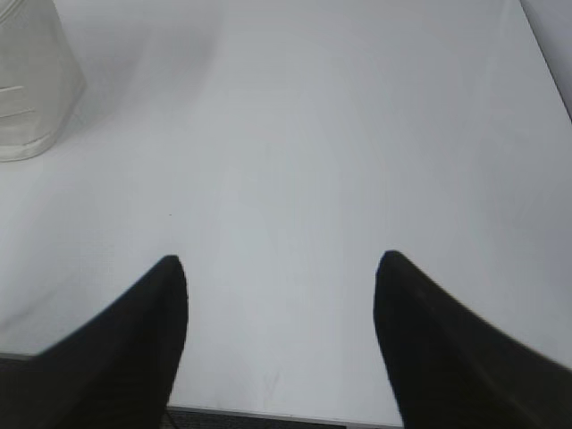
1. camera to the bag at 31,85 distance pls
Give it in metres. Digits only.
0.380
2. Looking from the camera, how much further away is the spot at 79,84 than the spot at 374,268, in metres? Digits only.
0.104
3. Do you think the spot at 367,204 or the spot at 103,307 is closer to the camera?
spot at 103,307
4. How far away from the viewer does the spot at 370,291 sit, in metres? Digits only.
0.351
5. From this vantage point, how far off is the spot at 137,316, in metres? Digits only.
0.087
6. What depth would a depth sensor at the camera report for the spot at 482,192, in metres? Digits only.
0.404
